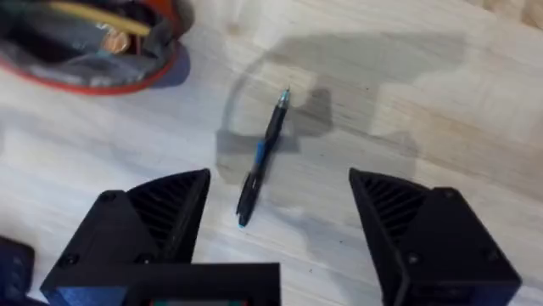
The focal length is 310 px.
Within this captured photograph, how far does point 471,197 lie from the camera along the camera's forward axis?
302mm

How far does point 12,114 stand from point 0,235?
14.6 cm

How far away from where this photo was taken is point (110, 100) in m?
0.302

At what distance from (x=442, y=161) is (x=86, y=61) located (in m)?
0.317

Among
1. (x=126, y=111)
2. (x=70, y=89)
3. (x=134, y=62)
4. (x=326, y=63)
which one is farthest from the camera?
(x=126, y=111)

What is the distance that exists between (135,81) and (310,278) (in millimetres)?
262

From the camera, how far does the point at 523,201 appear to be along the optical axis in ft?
0.981

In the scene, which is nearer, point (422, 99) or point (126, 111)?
point (422, 99)

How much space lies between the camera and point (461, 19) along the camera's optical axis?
263 mm

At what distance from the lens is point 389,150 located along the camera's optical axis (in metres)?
0.296

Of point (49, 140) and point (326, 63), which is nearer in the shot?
point (326, 63)

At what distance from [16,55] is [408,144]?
314 millimetres

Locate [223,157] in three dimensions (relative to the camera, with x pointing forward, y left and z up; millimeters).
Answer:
(309, 51, -9)

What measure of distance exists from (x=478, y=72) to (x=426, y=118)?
5.7cm

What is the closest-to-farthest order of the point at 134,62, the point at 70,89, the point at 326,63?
the point at 70,89, the point at 134,62, the point at 326,63

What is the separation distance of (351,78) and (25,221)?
1.250ft

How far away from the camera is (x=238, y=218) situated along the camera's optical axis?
1.069 ft

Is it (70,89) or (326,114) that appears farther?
(326,114)

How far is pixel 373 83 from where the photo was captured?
281 millimetres

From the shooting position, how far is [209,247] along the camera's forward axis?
337 mm

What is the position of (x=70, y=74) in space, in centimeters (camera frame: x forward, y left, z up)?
(20.9, 13.8, 5.0)

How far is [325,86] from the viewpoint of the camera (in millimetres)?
285

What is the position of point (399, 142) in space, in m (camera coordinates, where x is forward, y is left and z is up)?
(0.293, -0.117, 0.006)
